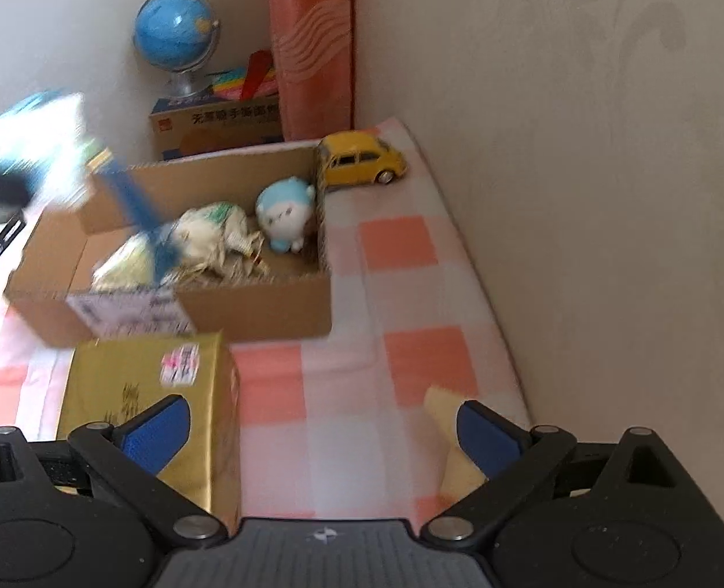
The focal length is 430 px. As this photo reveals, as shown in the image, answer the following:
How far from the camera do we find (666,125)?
0.405ft

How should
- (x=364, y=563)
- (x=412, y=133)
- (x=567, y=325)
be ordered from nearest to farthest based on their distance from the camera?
(x=364, y=563) < (x=567, y=325) < (x=412, y=133)

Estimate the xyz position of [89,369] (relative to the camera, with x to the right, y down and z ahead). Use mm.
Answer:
(-148, 41, 200)

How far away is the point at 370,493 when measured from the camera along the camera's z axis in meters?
0.224

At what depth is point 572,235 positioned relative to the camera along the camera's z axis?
7.98 inches

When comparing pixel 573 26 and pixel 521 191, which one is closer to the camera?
pixel 573 26

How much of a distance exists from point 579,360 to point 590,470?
143 millimetres

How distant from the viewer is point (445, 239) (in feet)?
1.147

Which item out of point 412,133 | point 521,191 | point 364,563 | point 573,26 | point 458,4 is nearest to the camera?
point 364,563

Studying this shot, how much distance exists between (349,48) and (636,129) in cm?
71.0

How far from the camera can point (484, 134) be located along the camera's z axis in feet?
0.941

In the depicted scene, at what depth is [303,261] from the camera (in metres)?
0.322

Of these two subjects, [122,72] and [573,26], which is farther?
[122,72]

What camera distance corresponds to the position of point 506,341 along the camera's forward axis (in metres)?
0.290

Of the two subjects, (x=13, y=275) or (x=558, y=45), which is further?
(x=13, y=275)

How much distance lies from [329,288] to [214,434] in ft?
0.346

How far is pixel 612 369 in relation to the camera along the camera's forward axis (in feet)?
0.579

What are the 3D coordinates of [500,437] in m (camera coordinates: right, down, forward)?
(0.037, 0.038, 0.106)

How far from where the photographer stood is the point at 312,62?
71.0cm

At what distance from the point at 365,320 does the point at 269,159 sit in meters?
0.145

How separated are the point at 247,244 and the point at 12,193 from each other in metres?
0.175

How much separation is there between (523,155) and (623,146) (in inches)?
3.59

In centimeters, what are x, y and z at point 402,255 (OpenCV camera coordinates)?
(3.2, -3.0, 33.8)
